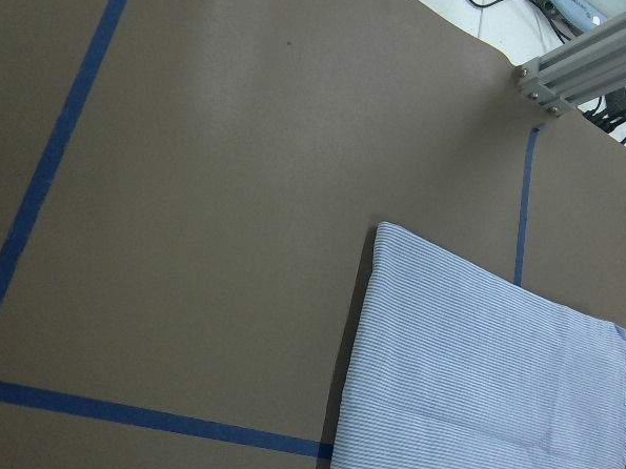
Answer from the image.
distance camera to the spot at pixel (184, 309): 30 centimeters.
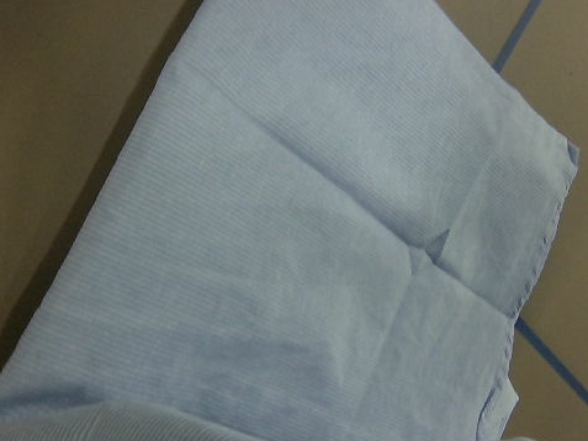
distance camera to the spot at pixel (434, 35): 37 centimeters.
